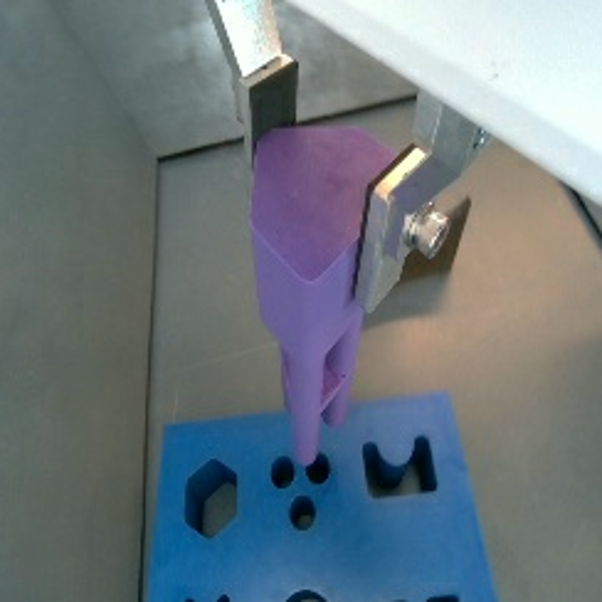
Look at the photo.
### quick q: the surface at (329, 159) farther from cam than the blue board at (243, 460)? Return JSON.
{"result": false}

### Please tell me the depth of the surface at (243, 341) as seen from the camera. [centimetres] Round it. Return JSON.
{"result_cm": 40}

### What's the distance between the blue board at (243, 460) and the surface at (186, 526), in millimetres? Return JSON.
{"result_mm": 53}

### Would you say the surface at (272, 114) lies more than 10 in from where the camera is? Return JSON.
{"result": false}

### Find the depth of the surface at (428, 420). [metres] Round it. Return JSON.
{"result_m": 0.30}

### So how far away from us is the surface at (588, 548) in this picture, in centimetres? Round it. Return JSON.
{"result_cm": 30}

